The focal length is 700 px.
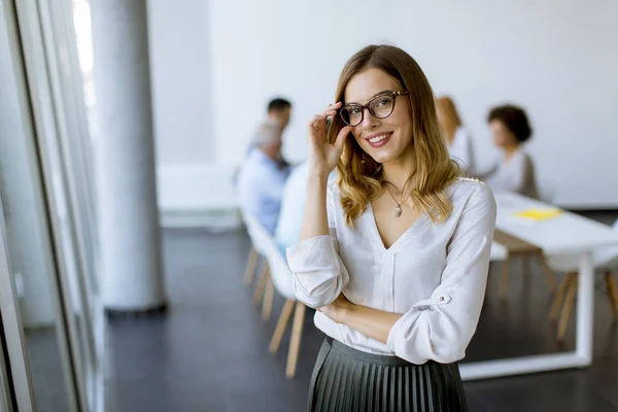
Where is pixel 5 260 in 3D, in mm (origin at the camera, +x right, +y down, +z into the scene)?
(-795, 142, 1831)

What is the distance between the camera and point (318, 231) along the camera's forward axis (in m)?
1.76

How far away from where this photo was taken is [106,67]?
478 cm

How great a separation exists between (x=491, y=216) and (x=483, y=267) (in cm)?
13

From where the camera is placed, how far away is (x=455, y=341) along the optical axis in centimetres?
168

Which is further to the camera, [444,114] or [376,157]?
[444,114]

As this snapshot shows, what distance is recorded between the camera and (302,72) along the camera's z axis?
316 inches

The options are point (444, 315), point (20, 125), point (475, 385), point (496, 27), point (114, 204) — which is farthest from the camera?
point (496, 27)

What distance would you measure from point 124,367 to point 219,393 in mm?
752

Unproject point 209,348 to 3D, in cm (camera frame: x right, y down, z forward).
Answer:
(-65, 94, 459)

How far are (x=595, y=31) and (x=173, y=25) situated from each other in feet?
16.1

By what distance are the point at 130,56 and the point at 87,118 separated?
144cm

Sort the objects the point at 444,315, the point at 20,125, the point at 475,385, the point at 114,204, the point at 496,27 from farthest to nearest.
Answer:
the point at 496,27 > the point at 114,204 > the point at 475,385 > the point at 20,125 > the point at 444,315

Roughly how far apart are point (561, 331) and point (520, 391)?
0.92 metres

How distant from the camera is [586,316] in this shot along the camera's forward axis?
429cm

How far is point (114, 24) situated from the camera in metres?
4.73

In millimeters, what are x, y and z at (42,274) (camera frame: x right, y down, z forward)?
(-922, 237, 2420)

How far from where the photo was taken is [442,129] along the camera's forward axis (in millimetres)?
1818

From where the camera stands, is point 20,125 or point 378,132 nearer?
point 378,132

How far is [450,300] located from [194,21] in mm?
6642

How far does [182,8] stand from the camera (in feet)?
25.1

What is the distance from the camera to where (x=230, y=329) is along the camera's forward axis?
4.93 m

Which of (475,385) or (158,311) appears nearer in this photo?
(475,385)
